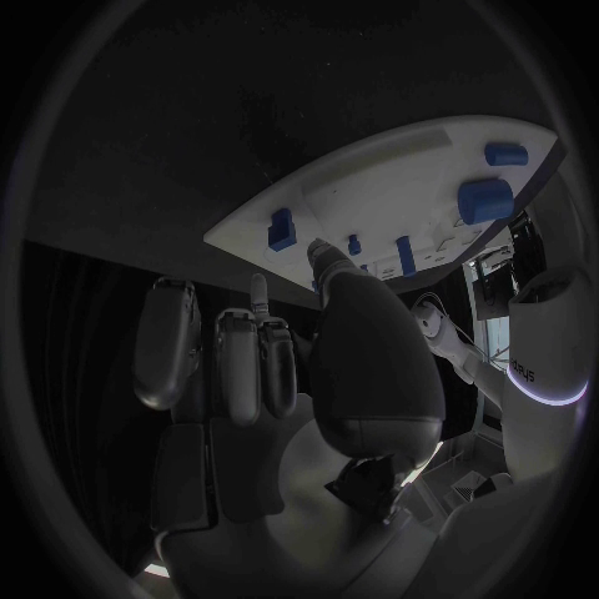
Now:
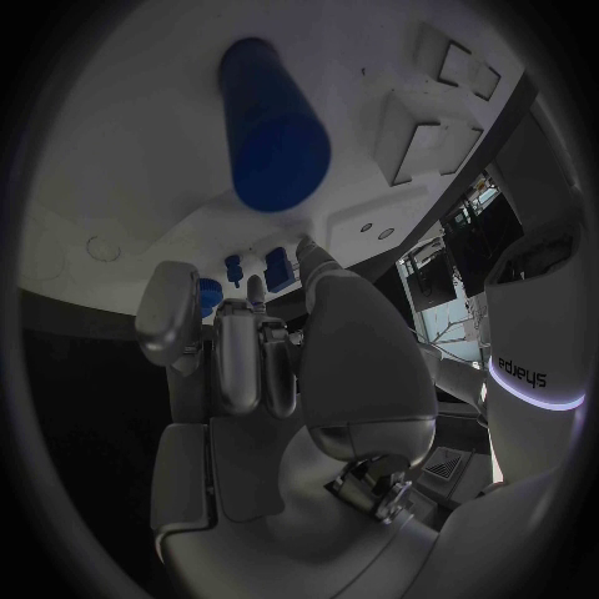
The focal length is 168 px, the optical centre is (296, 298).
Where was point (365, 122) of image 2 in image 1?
[428, 230]
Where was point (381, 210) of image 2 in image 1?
[435, 251]
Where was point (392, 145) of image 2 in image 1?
[437, 238]
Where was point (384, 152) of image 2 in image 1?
[434, 238]
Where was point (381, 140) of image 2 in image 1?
[434, 233]
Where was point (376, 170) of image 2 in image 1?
[432, 238]
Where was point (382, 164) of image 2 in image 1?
[434, 241]
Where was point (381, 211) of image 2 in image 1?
[435, 251]
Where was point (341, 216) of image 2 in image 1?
[415, 253]
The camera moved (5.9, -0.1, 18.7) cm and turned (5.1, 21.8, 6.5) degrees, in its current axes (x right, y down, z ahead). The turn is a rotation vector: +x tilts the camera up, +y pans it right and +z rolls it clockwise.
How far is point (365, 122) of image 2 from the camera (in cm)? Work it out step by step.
Match in image 1: (428, 230)
Lens distortion: too large to triangulate
Depth ~ 6.5 cm
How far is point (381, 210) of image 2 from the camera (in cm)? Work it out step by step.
Match in image 1: (435, 251)
Lens distortion: too large to triangulate
Depth ~ 13.4 cm
